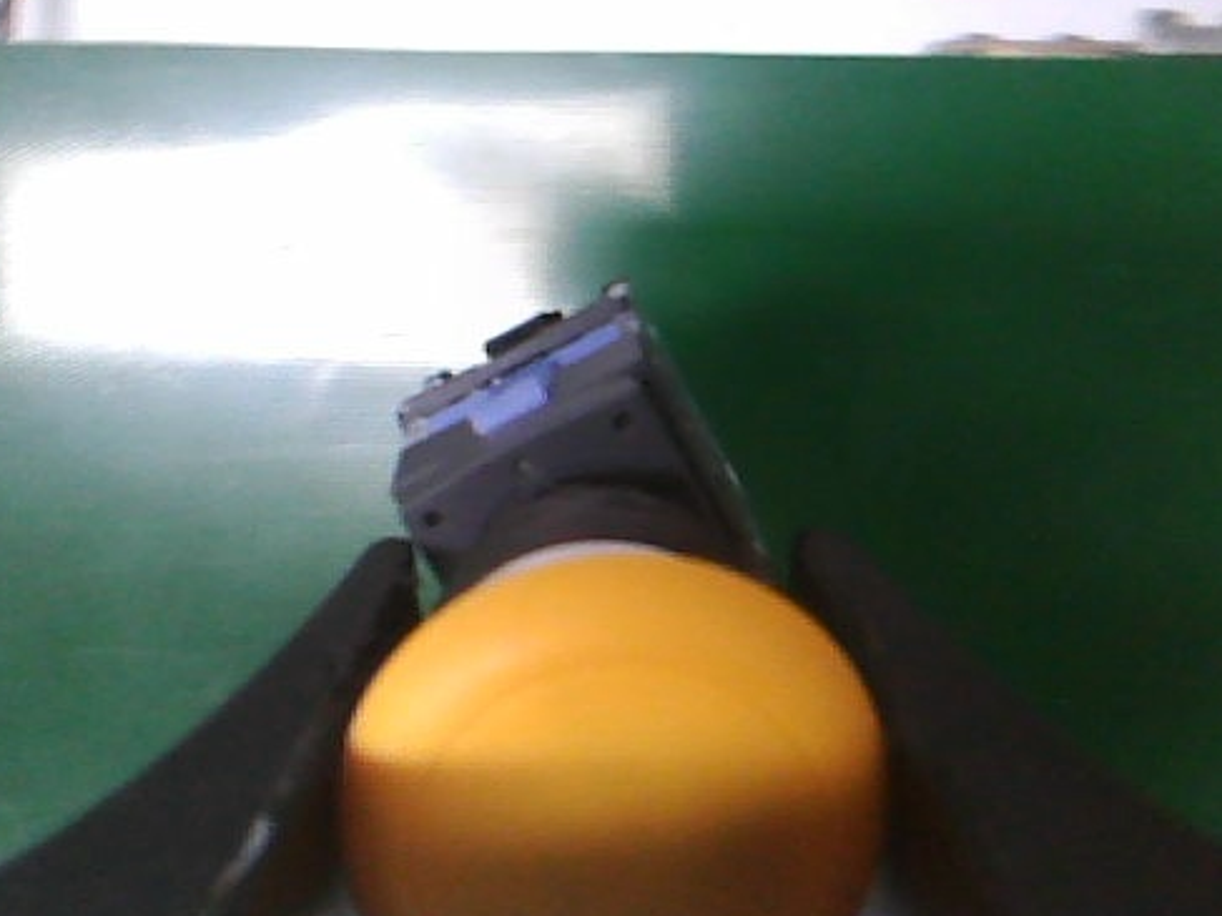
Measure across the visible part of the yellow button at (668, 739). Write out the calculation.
Actual size ≈ 3.5 cm
Edge pixels: (347, 739), (881, 739)
Apparent size = 881 − 347 = 534 px
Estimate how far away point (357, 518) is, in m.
0.21
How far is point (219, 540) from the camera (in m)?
0.21
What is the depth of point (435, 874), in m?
0.07
